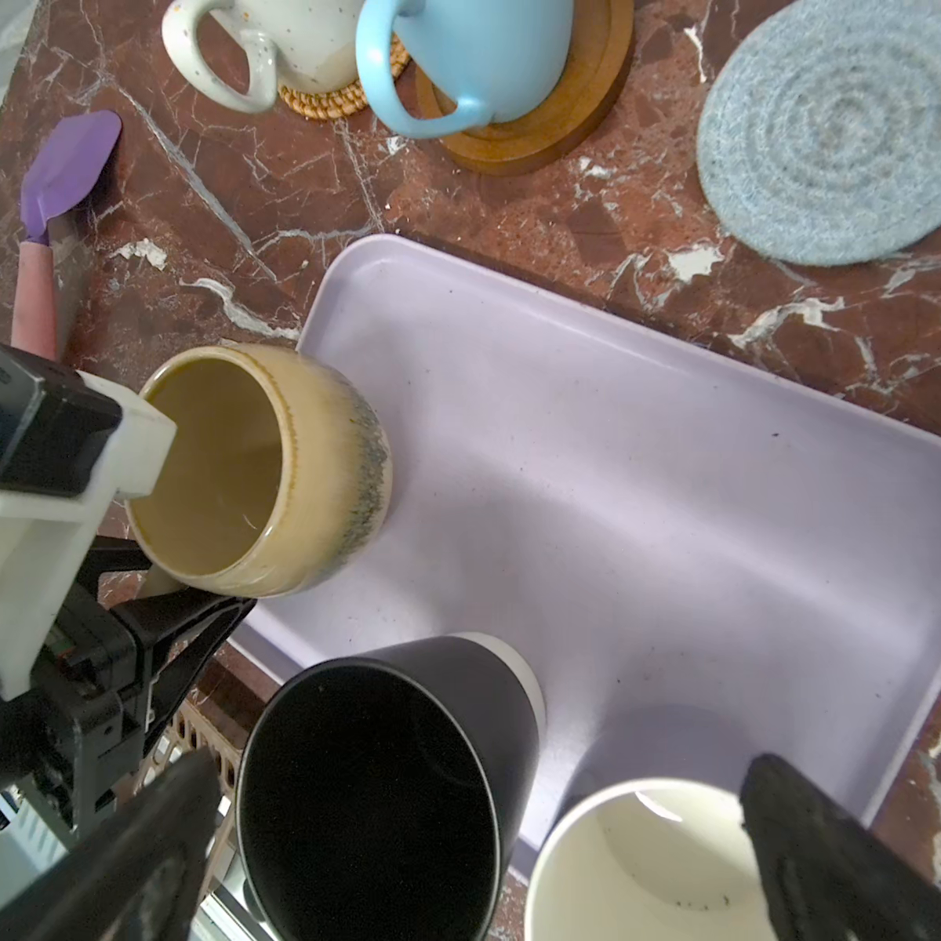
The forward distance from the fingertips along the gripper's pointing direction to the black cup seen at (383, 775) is 9cm.
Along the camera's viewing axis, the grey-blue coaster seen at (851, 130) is 21cm out.
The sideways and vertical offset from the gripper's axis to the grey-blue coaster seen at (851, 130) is 15cm right and 11cm up.
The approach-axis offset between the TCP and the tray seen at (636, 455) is 15cm.
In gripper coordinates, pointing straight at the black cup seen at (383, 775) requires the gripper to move down.
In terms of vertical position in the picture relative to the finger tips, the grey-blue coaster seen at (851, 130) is further up.
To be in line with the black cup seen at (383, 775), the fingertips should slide 4cm left.
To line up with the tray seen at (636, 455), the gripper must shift right.
